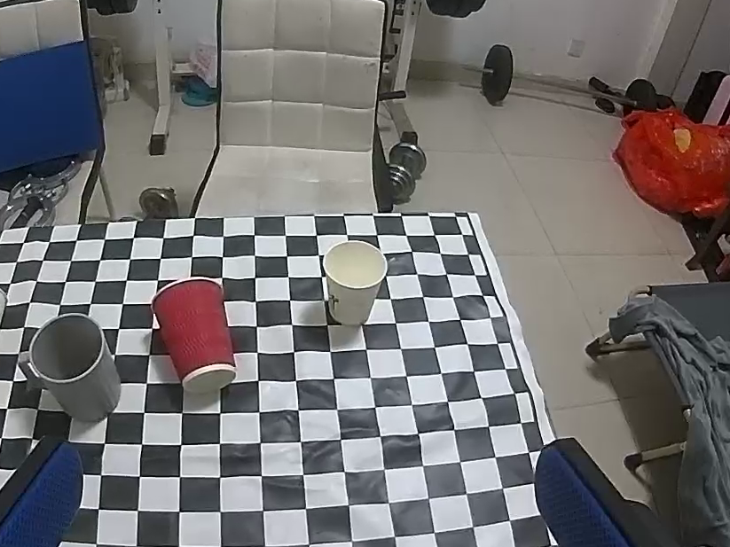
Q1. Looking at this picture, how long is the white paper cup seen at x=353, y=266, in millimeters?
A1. 99 millimeters

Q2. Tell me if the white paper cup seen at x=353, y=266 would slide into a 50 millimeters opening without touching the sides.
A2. no

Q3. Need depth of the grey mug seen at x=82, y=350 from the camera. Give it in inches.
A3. 21.8 inches

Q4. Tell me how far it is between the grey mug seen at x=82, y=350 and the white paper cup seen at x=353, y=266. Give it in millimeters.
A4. 316 millimeters

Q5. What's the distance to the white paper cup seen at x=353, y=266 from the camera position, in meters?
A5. 0.620 meters

